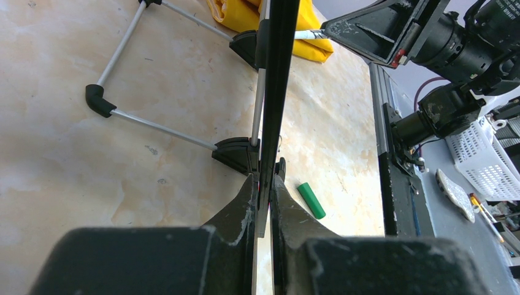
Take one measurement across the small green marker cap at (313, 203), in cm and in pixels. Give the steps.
Actual span: about 4.1 cm
Edges: (301, 184), (322, 217)
Apparent span = sqrt((322 - 301)^2 + (217 - 184)^2) = 39 px
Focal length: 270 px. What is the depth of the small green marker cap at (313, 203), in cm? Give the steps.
Depth = focal length * actual span / apparent span = 270 * 4.1 / 39 = 28.4 cm
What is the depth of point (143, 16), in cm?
25.4
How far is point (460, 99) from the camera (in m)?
0.45
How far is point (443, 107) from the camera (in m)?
0.47
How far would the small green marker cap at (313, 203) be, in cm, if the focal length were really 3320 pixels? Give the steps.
Depth = focal length * actual span / apparent span = 3320 * 4.1 / 39 = 349.0 cm
